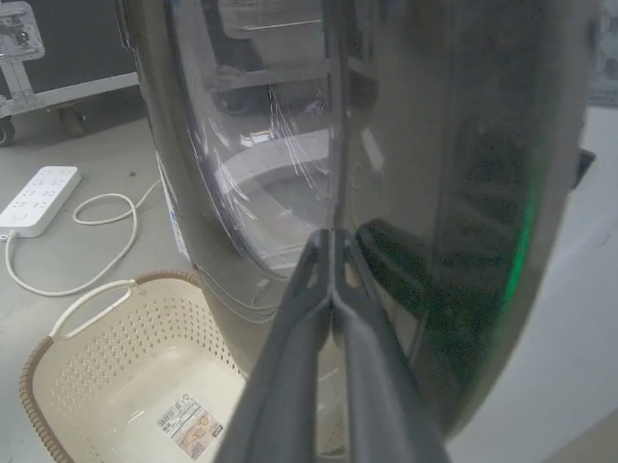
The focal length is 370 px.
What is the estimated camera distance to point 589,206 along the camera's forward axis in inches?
7.31

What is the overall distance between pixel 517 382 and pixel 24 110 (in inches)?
46.21

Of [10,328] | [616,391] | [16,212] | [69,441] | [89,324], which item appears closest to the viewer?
[616,391]

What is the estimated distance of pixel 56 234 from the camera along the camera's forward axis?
0.796 metres

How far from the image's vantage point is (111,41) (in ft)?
3.200

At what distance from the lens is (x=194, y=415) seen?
530 mm

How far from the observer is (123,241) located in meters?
0.791

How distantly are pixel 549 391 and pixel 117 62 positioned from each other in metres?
1.207

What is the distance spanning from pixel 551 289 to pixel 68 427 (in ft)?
1.734

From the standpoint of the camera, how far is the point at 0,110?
0.886 meters

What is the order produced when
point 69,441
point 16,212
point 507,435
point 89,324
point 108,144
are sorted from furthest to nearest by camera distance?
point 108,144
point 16,212
point 89,324
point 69,441
point 507,435

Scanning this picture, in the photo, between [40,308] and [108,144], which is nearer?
[40,308]

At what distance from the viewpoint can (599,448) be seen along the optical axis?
523mm

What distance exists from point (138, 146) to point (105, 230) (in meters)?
0.383

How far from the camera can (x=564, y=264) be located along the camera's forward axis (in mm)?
202

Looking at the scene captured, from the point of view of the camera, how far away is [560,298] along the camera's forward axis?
20.5 centimetres

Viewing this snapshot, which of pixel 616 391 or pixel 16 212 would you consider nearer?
pixel 616 391

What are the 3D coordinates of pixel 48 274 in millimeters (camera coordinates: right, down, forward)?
(-502, 83, 711)

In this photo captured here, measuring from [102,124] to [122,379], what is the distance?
94.1 centimetres

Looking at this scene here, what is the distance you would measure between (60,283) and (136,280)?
0.967ft

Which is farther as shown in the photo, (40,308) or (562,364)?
(40,308)

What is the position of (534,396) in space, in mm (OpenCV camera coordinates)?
(157, 116, 247)

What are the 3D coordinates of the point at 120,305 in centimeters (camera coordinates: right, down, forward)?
(-26.1, 10.3, 51.2)
